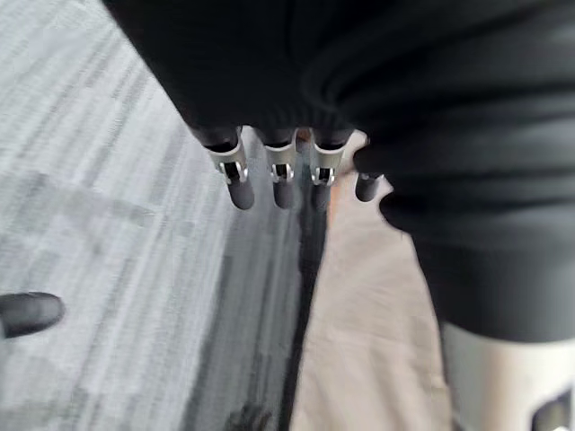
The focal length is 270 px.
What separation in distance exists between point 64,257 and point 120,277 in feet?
0.317

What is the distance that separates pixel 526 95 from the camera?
4.8 centimetres

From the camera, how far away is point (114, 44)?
0.678 meters

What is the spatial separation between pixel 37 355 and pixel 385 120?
59.5 centimetres

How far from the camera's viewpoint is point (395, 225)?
74 millimetres

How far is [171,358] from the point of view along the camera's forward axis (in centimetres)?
50.4

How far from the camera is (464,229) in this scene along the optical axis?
0.061m

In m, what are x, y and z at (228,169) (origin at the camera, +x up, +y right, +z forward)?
(0.028, -0.034, 0.139)

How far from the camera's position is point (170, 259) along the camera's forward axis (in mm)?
583

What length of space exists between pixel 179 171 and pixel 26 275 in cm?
34.8

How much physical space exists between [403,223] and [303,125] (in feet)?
0.145

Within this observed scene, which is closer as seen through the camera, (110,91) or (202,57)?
(202,57)

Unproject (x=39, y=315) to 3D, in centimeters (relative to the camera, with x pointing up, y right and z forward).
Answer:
(-14.5, -40.5, 42.8)

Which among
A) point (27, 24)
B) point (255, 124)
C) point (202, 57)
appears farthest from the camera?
point (27, 24)

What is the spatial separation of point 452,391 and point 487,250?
4.7cm

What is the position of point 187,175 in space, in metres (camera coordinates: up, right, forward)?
(0.121, -0.268, 0.675)

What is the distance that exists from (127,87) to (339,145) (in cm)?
73.0

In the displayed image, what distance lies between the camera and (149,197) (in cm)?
60.8

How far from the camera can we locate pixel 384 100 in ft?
0.193

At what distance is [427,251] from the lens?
72 millimetres

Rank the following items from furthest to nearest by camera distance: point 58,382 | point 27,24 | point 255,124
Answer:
point 27,24 > point 58,382 > point 255,124

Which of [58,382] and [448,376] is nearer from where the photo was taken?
[448,376]

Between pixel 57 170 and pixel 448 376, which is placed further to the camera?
pixel 57 170
